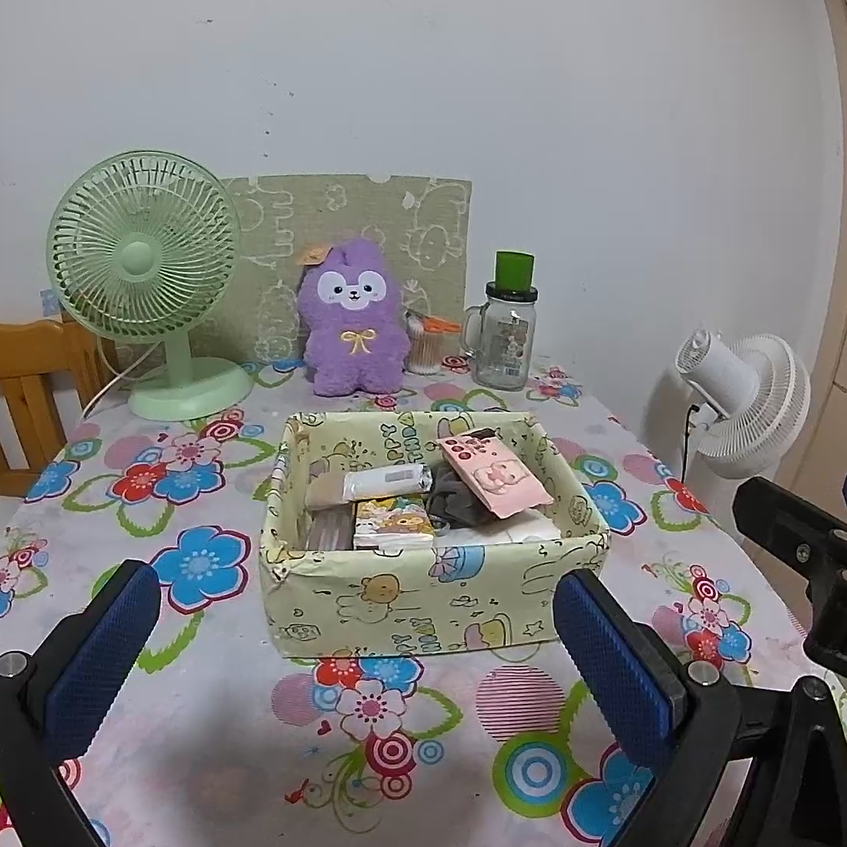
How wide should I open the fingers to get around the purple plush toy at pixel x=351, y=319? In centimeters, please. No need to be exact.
Approximately 13 centimeters.
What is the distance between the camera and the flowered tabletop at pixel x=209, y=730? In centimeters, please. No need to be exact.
Approximately 23 centimeters.
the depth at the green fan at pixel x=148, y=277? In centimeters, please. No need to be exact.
Approximately 43 centimeters.
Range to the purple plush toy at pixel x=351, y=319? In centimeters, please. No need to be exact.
Approximately 59 centimeters.
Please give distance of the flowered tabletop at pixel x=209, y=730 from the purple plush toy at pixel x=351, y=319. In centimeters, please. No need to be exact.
Approximately 49 centimeters.
